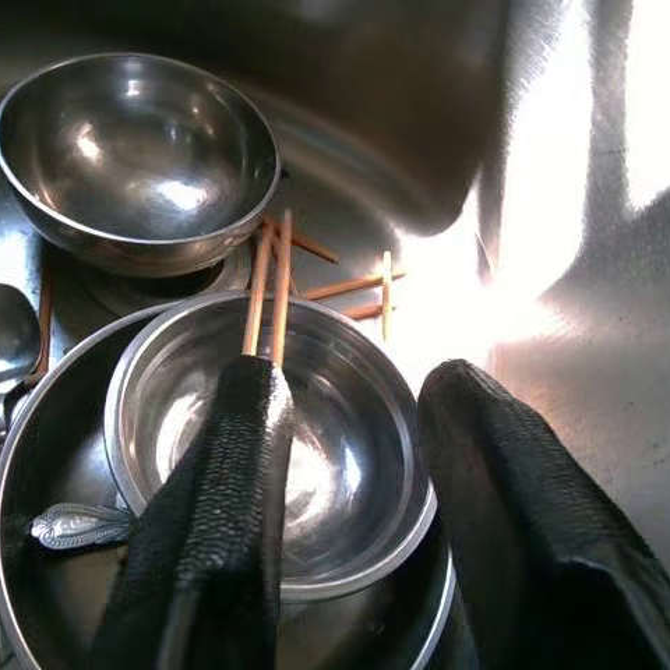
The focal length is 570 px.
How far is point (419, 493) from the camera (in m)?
0.244
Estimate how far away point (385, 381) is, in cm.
28.0
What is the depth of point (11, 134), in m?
0.302
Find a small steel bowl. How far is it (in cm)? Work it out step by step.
Position in the image: (137, 161)
Opposite edges: (5, 96), (257, 222)
Size in pixels = sqrt((257 - 5)^2 + (222 - 96)^2) = 282 px
Real size ≈ 15.1 cm
Distance = focal length * real size / size in pixels = 570 * 15.1 / 282 = 30.5 cm
